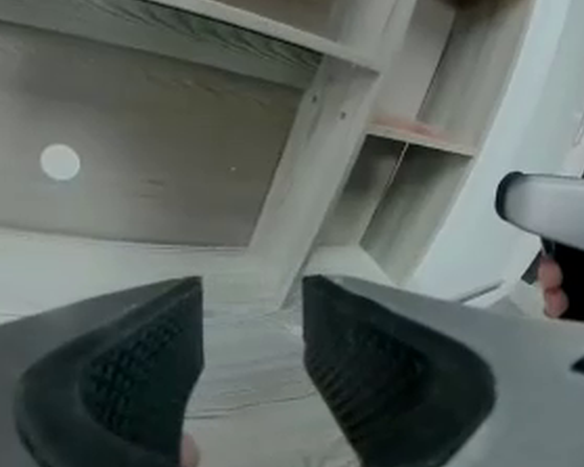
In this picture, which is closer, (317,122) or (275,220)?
(317,122)

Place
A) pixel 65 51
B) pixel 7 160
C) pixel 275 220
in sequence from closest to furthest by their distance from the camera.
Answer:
1. pixel 65 51
2. pixel 7 160
3. pixel 275 220

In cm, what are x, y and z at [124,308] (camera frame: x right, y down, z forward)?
(-4.1, 2.1, 7.6)

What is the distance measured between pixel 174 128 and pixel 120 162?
0.084 metres

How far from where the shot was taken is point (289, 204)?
0.438 m

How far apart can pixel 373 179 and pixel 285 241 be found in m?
0.239

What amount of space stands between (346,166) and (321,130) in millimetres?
67

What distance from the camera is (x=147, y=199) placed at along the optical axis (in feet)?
1.359

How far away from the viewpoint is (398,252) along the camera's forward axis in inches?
23.82

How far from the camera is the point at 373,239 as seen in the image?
657mm

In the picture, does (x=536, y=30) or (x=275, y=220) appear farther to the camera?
(x=536, y=30)

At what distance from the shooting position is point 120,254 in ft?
1.367

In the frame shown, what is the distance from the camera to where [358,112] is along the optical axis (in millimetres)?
318

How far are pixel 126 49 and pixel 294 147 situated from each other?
0.253 metres

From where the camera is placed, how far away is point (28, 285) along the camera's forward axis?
1.015ft

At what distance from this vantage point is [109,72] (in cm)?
28.5

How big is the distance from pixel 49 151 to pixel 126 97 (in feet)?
0.403

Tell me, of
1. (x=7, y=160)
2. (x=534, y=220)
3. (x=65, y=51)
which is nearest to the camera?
(x=534, y=220)

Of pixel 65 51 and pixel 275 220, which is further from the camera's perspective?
pixel 275 220

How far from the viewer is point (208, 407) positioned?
31.1cm

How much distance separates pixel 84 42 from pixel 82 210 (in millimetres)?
226

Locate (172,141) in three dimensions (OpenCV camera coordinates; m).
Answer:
(-0.154, -0.113, 0.375)

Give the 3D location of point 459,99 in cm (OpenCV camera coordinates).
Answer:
(28.7, -20.7, 46.6)
